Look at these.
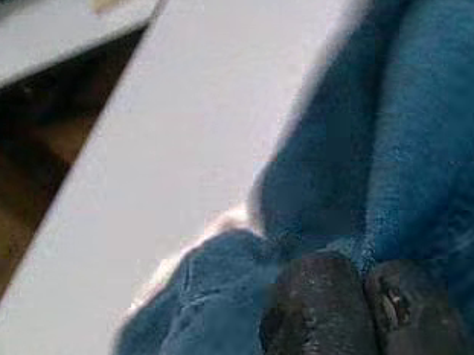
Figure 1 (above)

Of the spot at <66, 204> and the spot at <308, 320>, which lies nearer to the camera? The nearer to the camera, of the spot at <66, 204> and the spot at <308, 320>, is the spot at <308, 320>.
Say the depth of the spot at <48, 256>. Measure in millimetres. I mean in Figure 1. The range from the camera to the spot at <48, 256> is 600 mm.
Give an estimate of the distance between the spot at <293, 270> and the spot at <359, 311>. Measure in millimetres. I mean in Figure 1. As the crow flies, the spot at <293, 270> to the spot at <359, 311> is 14 mm.
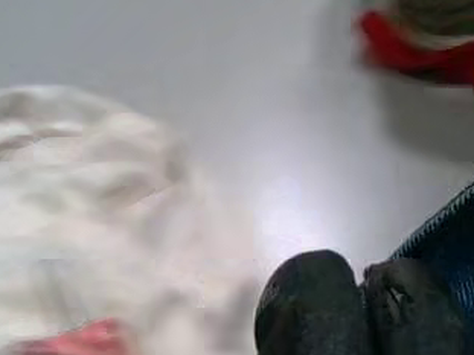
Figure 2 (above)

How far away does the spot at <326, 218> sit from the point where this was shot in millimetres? The scene depth at the spot at <326, 218> is 287 mm.
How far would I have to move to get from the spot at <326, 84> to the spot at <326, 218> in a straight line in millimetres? Going straight from the spot at <326, 84> to the spot at <326, 218> covers 115 mm.
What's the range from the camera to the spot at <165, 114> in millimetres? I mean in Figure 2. The z-distance from the camera to the spot at <165, 114> is 356 mm.
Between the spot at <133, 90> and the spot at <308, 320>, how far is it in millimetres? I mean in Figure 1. Measured in 3D, the distance from the spot at <308, 320> to the spot at <133, 90> is 704 mm.
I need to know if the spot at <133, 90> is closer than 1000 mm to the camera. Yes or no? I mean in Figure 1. Yes.
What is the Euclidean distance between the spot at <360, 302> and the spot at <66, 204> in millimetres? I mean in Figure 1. A string stretched from the spot at <360, 302> to the spot at <66, 204> would measure 608 mm.
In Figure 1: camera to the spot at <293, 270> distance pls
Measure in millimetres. The spot at <293, 270> sits 85 mm from the camera.
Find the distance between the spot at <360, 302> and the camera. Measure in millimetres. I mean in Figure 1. The depth of the spot at <360, 302> is 76 mm.
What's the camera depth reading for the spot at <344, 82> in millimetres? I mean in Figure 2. Along the camera's viewing axis, the spot at <344, 82> is 373 mm out.
